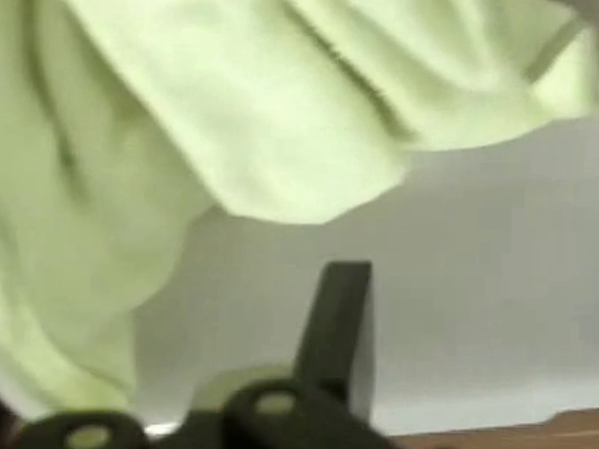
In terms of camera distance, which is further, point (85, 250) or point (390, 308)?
point (390, 308)

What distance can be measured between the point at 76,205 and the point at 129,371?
2.52 inches

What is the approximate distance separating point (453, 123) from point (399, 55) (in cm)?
3.4

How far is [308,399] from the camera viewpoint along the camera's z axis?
0.117m

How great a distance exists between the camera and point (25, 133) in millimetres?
303

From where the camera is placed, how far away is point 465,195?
1.264 ft

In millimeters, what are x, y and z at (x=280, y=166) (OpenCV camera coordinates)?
(-5, -18, 320)

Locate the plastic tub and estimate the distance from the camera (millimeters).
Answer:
(526, 263), 362 millimeters

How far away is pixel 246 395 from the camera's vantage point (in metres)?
0.118

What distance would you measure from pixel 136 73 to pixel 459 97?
91mm

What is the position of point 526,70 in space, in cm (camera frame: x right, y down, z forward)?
(6.5, -4.4, 29.2)

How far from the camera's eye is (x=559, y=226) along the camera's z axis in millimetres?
367

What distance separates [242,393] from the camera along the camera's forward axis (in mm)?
119

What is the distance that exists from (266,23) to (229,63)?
0.017 metres

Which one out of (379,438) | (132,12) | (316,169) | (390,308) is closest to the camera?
(379,438)

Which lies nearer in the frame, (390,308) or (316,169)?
(316,169)

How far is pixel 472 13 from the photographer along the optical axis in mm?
270

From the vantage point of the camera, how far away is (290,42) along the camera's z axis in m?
0.289
